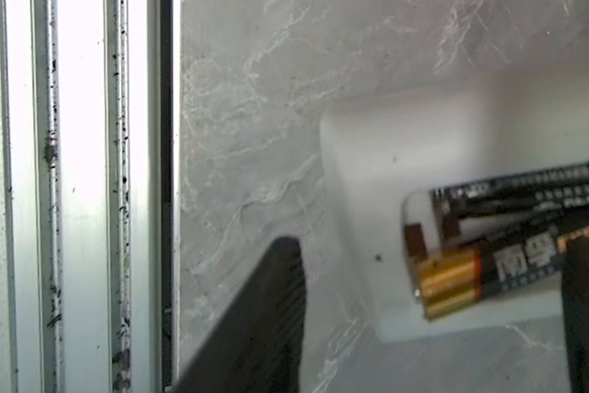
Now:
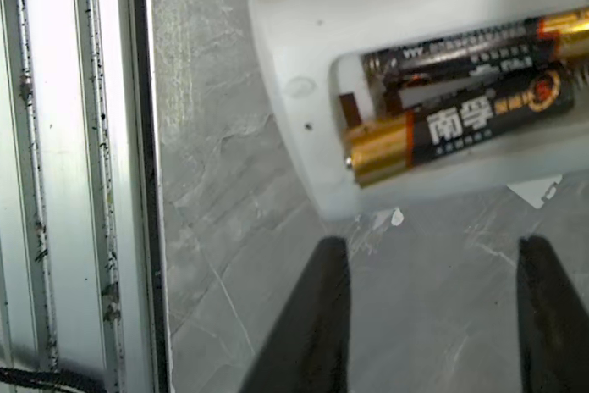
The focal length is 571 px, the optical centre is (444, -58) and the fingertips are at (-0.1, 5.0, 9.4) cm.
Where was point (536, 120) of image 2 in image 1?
out of view
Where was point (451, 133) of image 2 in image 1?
[516, 270]
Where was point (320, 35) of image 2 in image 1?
[394, 172]
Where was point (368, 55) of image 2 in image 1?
[437, 190]
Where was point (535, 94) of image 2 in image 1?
out of view
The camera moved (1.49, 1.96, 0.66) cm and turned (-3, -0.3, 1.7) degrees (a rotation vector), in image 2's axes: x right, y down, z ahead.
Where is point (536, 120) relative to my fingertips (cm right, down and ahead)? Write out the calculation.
Match in image 1: out of view, so can't triangulate
Estimated depth ≈ 10.7 cm
Right of the camera ≈ 1.7 cm
Down from the camera ≈ 3.1 cm
From the fingertips = (right, down, depth) − fingertips = (1.7, 3.1, 10.7) − (-0.1, 5.0, 9.4) = (1.8, -1.9, 1.3) cm
Between the fingers? no
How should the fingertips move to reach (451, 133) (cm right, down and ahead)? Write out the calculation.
Match in image 1: (516, 270)
Lens distortion: small
Without the rotation = (516, 270) rotated by (3, 0.3, -1.7) degrees = (526, 229)
Shift in y = 229 − 133 = 96 px
Pixels from centre = 229 − (-58) = 287 px
Depth = (focal length × move down − pixels from centre × move ahead) ÷ shift = (571 × 1.96 − 287 × 0.66) ÷ 96 = (1119.16 − 189.42) ÷ 96 = 929.74 ÷ 96 = 9.7 cm
Right of the camera ≈ 0.1 cm
Down from the camera ≈ 3.0 cm
From the fingertips = (right, down, depth) − fingertips = (0.1, 3.0, 9.7) − (-0.1, 5.0, 9.4) = (0.2, -2.0, 0.3) cm
Between the fingers? maybe
